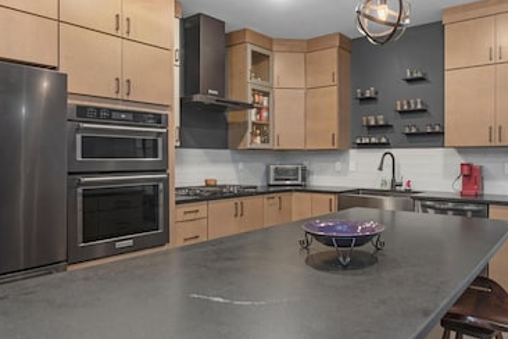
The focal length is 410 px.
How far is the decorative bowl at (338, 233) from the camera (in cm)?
137.8
